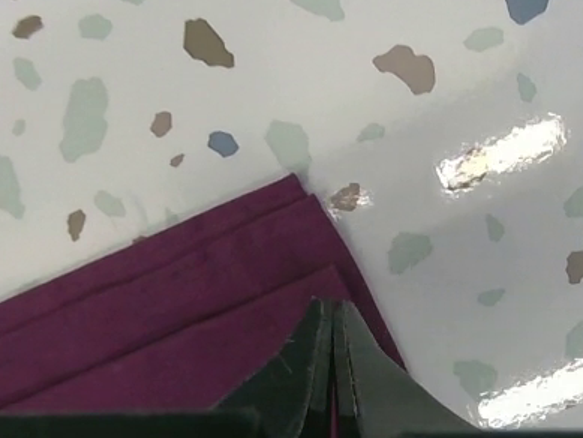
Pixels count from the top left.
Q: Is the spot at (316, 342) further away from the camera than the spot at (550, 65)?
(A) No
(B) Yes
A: (A)
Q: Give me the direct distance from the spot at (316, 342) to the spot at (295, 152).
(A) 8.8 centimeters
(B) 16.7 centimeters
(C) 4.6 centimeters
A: (A)
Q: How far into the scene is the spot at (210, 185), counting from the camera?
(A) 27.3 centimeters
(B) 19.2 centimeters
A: (B)
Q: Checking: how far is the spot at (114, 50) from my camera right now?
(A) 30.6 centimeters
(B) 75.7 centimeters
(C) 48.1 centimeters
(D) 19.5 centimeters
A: (D)
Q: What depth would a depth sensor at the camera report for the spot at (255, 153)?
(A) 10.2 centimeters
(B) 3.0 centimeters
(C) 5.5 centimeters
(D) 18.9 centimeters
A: (D)
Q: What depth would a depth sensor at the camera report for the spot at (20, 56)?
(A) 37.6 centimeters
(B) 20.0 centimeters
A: (B)
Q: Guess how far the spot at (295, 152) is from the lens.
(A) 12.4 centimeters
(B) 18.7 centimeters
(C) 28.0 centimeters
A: (B)
